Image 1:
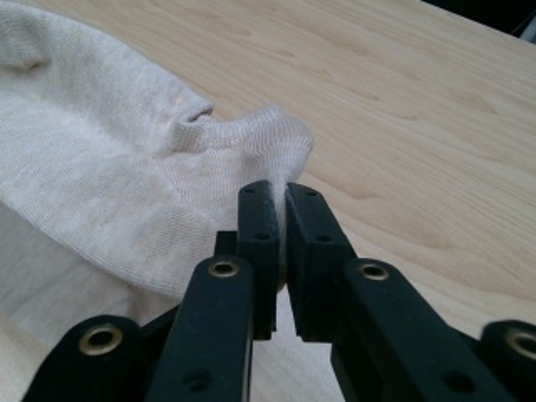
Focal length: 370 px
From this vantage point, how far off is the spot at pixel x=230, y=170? Around 11.0 cm
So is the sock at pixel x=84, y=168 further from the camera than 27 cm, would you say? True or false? False
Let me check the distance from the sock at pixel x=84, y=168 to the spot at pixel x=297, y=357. Around 11.3 cm
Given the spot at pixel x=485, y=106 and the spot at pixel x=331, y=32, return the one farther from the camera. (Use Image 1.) The spot at pixel x=331, y=32
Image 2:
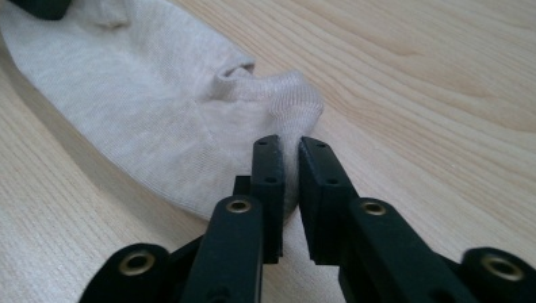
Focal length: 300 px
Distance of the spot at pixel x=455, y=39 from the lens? Around 21.0 cm
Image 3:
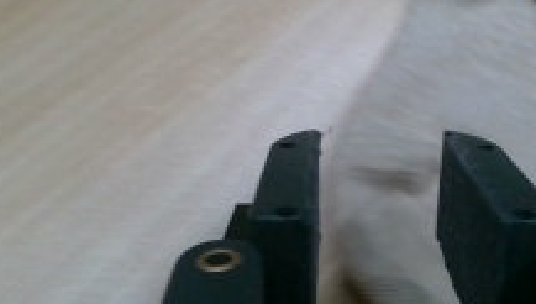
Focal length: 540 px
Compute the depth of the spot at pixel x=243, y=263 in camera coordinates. Around 7.1 cm
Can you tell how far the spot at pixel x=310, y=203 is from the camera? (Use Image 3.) Around 8.0 cm
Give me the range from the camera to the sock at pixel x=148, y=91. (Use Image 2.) Around 14.7 cm
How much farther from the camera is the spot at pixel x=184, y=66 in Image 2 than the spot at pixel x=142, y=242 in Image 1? 5.2 cm
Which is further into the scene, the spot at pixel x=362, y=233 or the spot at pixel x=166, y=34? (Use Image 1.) The spot at pixel x=166, y=34
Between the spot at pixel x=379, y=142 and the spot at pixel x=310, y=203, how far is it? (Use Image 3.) Around 6.7 cm
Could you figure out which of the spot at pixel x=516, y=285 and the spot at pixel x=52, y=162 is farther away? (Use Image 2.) The spot at pixel x=52, y=162
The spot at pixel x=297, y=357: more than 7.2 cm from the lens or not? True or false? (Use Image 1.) True
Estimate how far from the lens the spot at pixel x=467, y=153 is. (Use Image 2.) Around 15.6 cm
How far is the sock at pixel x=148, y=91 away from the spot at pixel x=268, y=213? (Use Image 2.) Around 10.3 cm
